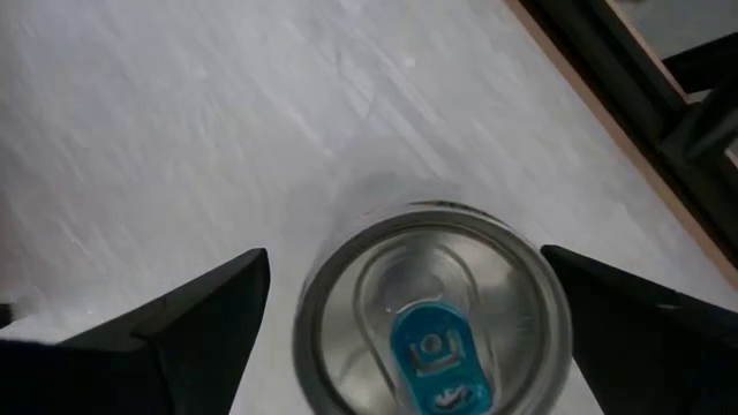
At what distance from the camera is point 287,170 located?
0.664 feet

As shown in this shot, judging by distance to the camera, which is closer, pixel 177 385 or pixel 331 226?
pixel 177 385

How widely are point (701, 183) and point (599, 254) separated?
0.196ft

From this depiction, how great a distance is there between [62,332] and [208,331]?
7.88 inches

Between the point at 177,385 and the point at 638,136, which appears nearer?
the point at 177,385

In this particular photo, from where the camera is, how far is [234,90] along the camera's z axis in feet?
0.649

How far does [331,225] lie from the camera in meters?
0.206

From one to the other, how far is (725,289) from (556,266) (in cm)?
19.3

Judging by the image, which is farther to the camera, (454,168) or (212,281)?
(454,168)

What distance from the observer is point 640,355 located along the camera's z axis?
0.069 meters

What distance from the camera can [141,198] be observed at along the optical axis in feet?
0.667

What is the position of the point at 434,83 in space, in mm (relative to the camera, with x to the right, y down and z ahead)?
(35, -65, 197)

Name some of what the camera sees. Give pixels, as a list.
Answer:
- upright silver can (429, 311)

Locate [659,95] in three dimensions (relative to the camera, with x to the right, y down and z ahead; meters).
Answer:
(0.146, -0.055, 0.185)

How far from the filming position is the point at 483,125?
0.654ft

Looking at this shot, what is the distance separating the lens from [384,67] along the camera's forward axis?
197 millimetres

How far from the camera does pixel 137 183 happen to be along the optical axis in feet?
0.665

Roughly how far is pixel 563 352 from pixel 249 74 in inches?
7.33
